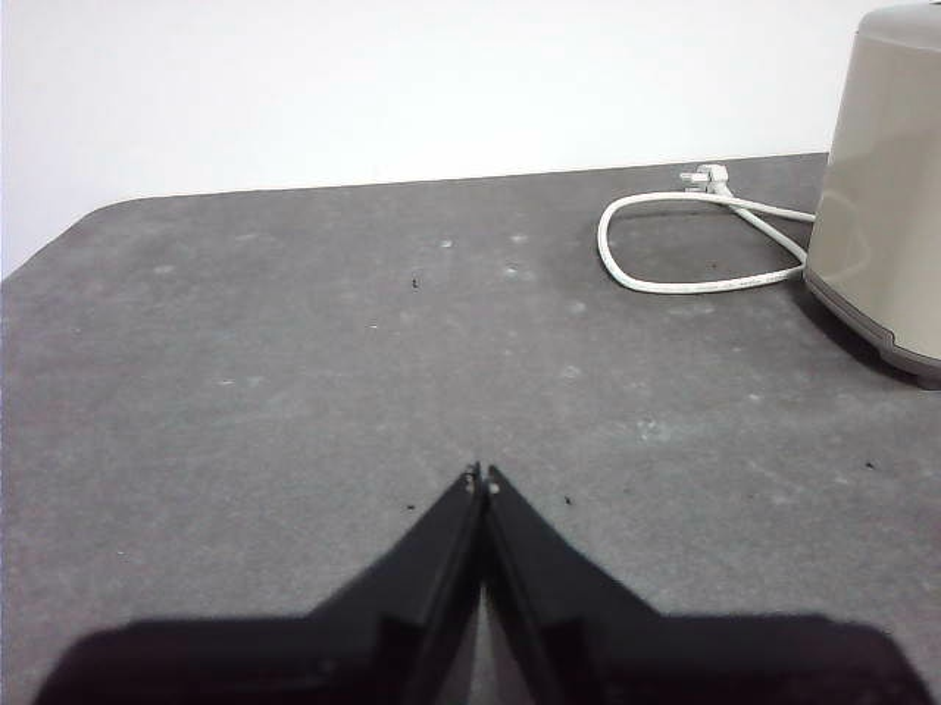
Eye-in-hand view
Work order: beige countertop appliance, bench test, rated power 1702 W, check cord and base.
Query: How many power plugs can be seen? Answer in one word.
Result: One
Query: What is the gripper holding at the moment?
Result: Nothing
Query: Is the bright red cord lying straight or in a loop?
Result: The cord is white, and looped
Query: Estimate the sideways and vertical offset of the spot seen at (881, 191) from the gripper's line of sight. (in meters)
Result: For a straight-on approach to the spot seen at (881, 191), shift the end effector 0.215 metres right and 0.027 metres up.
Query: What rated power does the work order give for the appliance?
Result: 1702 W
